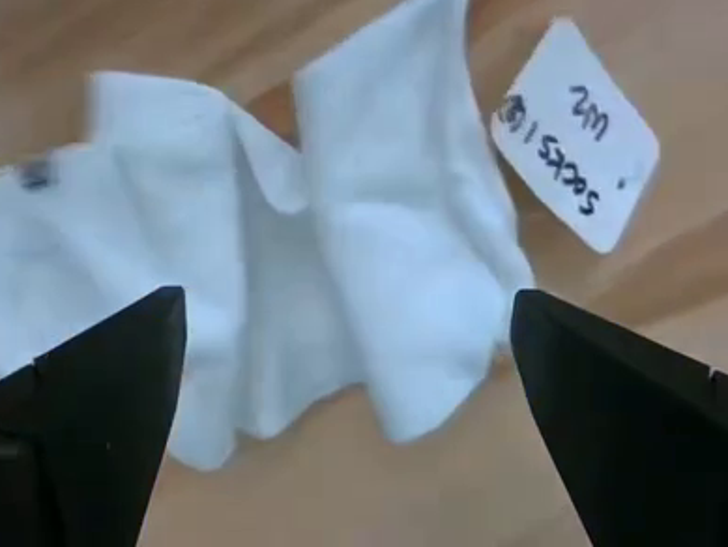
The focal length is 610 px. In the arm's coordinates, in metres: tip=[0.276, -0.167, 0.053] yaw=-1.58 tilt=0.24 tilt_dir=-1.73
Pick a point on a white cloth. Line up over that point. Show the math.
White cloth: pixel (337, 248)
Where the gripper would land: (297, 240)
Error right in the image ≈ 0.006 m
Error up in the image ≈ 0.002 m
Image right, in the arm's axes = (cos(yaw), sin(yaw)) = (cos(-1.58), sin(-1.58)) = (-0.009, -1.000)
Image up, in the arm's axes = (-sin(yaw), cos(yaw)) = (1.000, -0.009)
Move = error right × image right + error up × image up = 0.006 × (-0.009, -1.000) + 0.002 × (1.000, -0.009) = (0.002, -0.006) m
New position = tip + move = (0.276, -0.167) + (0.002, -0.006) = (0.278, -0.173) m
Length of the move = √(0.002² + (-0.006)²) = 0.006 m
Lined up before the move (within 0.02 m)? 0.006 < 0.02, so yes
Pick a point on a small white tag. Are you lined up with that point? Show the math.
Small white tag: pixel (571, 133)
Where the gripper would land: (297, 240)
Error right in the image ≈ 0.071 m
Error up in the image ≈ 0.021 m
Image right, in the arm's axes = (cos(yaw), sin(yaw)) = (cos(-1.58), sin(-1.58)) = (-0.009, -1.000)
Image up, in the arm's axes = (-sin(yaw), cos(yaw)) = (1.000, -0.009)
Move = error right × image right + error up × image up = 0.071 × (-0.009, -1.000) + 0.021 × (1.000, -0.009) = (0.020, -0.071) m
New position = tip + move = (0.276, -0.167) + (0.020, -0.071) = (0.296, -0.238) m
Length of the move = √(0.020² + (-0.071)²) = 0.074 m
Lined up (within 0.02 m)? 0.074 ≥ 0.02, so no
